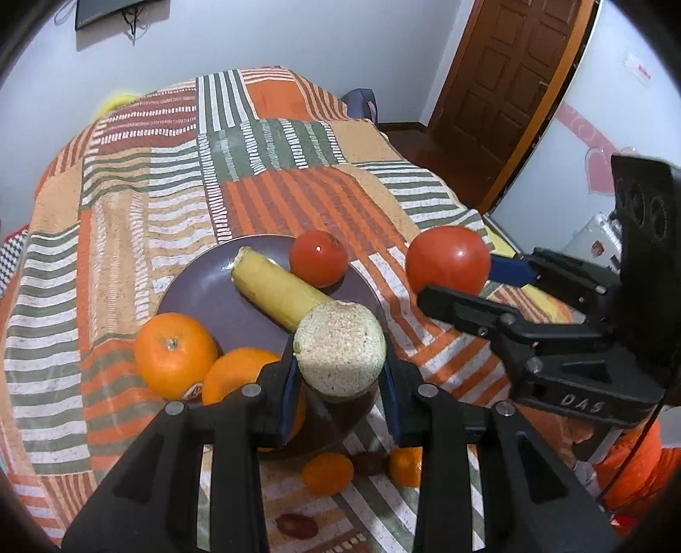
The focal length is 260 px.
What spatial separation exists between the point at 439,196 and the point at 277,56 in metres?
1.15

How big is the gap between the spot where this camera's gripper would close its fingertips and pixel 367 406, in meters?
0.07

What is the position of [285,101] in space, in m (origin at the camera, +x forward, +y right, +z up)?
(0.417, -0.109, 0.335)

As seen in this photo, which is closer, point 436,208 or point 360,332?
point 360,332

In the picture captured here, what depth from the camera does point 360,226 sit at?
0.28m

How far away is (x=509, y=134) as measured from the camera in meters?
1.34

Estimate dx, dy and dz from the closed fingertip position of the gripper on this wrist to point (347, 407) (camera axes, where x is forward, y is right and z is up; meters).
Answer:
(0.040, 0.005, -0.060)

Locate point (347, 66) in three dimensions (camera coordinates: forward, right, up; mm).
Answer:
(1142, 31, 1185)

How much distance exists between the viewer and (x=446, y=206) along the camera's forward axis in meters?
0.37

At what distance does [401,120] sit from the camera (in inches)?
70.11

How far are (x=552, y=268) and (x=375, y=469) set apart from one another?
181 mm

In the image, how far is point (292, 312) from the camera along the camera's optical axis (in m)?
0.18

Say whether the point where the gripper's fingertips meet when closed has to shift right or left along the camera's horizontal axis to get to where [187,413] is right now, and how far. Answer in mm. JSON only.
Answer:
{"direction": "left", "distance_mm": 47}

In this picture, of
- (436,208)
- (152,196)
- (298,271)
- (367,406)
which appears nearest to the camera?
(367,406)

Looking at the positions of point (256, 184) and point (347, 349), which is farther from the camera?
point (256, 184)

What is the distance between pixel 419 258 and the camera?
0.432 ft

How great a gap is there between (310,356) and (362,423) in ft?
0.37

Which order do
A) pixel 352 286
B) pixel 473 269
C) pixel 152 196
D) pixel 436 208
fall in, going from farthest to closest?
pixel 436 208
pixel 152 196
pixel 352 286
pixel 473 269

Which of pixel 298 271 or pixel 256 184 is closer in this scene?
pixel 298 271

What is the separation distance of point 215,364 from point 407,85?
202.6cm

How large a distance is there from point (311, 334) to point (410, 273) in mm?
68

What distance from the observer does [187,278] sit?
202 mm

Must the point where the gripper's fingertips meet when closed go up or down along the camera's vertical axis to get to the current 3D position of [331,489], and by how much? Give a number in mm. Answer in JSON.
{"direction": "down", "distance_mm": 101}

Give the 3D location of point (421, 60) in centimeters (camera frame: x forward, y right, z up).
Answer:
(132.5, 56.6, 151.3)

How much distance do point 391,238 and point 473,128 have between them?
6.170ft

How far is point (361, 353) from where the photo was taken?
9.2 centimetres

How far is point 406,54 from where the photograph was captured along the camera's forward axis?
122.8 cm
